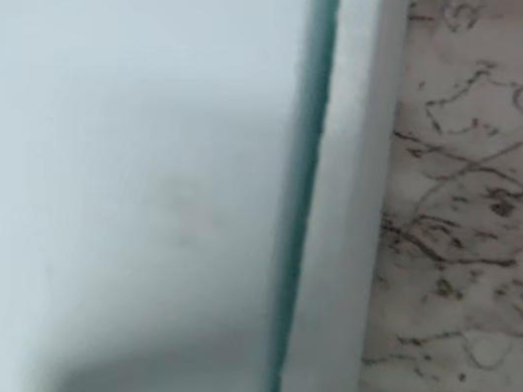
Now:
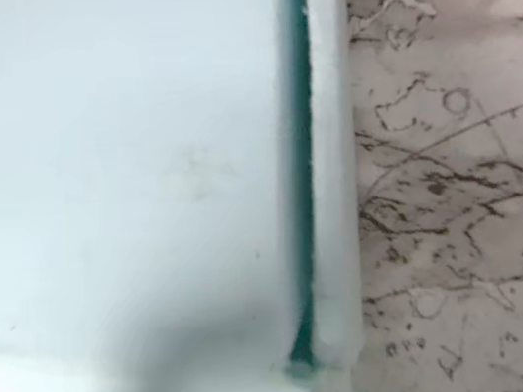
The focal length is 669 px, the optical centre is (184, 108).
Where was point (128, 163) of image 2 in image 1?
[103, 188]
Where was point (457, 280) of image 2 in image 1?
out of view
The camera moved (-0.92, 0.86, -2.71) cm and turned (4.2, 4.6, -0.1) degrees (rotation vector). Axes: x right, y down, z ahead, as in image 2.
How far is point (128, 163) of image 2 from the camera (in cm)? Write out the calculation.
In image 1: (103, 188)
Lens distortion: small
With the camera's turn undone = (103, 188) rotated by (-4.2, -4.6, 0.1) degrees = (46, 240)
Parallax in x = 46 - 128 = -82 px
Pixels from centre = 46 - 184 = -138 px
Depth = (focal length * move right - pixels from centre * move ahead) / parallax = (669 * (-0.92) - (-138) * (-2.71)) / (-82) = (-615.48 - 373.98) / (-82) = -989.46 / (-82) = 12.1 cm
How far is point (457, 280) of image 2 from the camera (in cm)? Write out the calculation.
In image 1: out of view, so can't triangulate
Depth by eye ~ 14.1 cm
